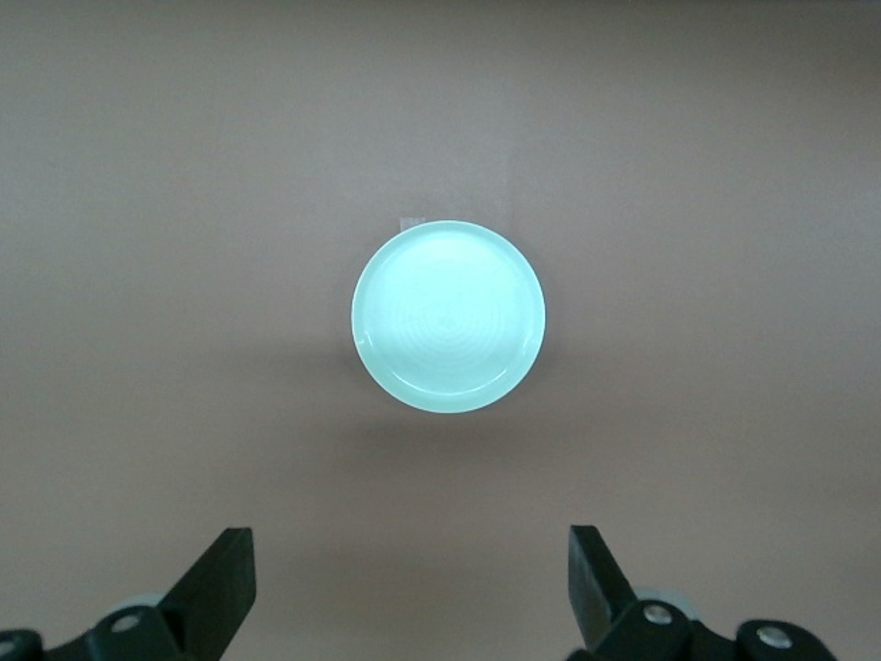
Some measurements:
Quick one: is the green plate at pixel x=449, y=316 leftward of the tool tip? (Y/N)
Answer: N
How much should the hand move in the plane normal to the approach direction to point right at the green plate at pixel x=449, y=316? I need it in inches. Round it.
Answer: 1 inch to the right, then 2 inches up
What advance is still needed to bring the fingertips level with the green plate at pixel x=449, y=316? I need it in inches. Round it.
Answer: approx. 14 inches
